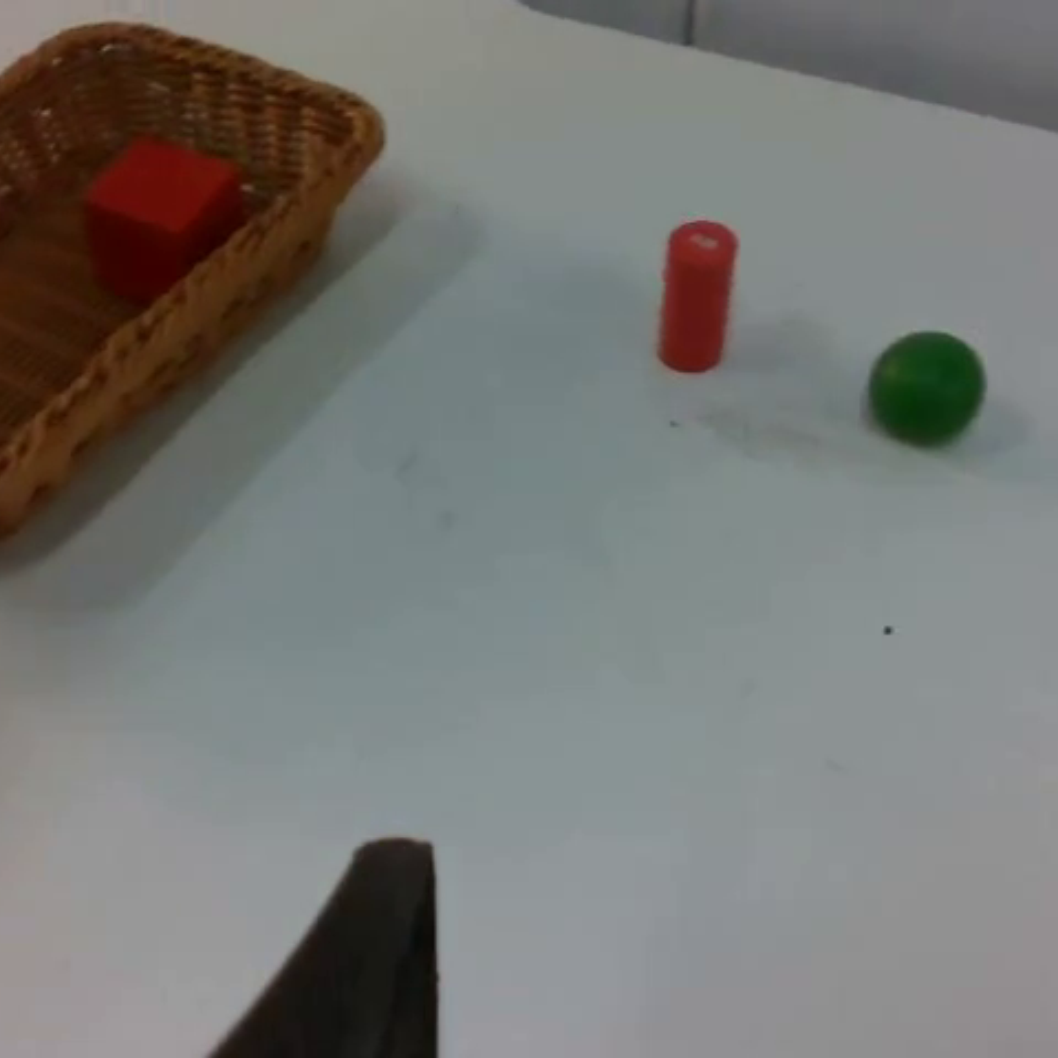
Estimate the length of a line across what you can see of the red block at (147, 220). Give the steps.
Physical size ≈ 7.1 cm
Endpoints: (95, 268), (214, 160)
Size in the image = √((214 - 95)² + (268 - 160)²) = 161 px
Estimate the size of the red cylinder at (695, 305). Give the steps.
Physical size ≈ 6.5 cm
Endpoints: (687, 372), (706, 221)
Size in the image = √((706 - 687)² + (372 - 221)²) = 152 px
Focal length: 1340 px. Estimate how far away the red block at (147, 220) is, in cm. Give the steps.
Distance from the camera = focal length × physical size / size in the image = 1340 × 7.1 / 161 = 59.1 cm
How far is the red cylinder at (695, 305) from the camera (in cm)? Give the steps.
Distance from the camera = focal length × physical size / size in the image = 1340 × 6.5 / 152 = 57.3 cm
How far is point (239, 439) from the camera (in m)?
0.571
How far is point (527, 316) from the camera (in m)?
0.616
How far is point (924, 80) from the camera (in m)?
0.746
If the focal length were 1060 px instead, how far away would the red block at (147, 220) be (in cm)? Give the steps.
Distance from the camera = focal length × physical size / size in the image = 1060 × 7.1 / 161 = 46.7 cm
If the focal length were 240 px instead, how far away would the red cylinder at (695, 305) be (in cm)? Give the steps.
Distance from the camera = focal length × physical size / size in the image = 240 × 6.5 / 152 = 10.3 cm
